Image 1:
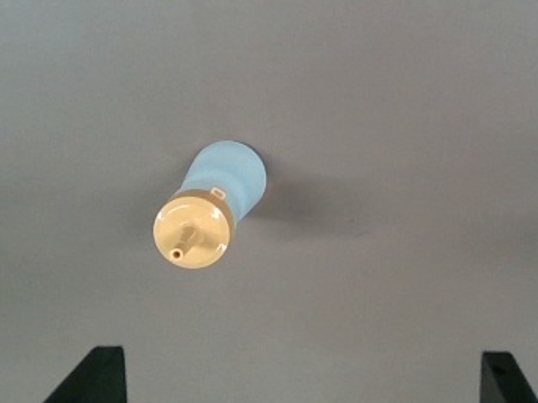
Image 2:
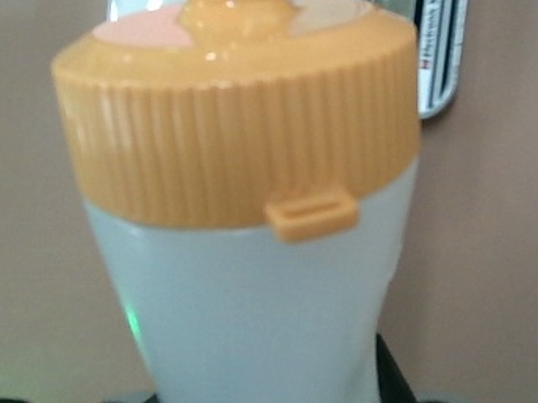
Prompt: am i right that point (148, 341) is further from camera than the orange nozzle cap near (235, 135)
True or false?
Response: true

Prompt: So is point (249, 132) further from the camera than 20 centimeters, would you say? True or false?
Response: false

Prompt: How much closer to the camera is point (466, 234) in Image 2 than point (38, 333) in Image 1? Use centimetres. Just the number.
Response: 37.8

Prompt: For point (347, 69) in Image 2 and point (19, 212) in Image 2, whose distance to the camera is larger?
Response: point (19, 212) in Image 2

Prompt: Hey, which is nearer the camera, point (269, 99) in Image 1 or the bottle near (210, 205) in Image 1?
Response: bottle near (210, 205) in Image 1

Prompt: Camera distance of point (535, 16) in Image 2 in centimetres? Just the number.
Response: 25.7

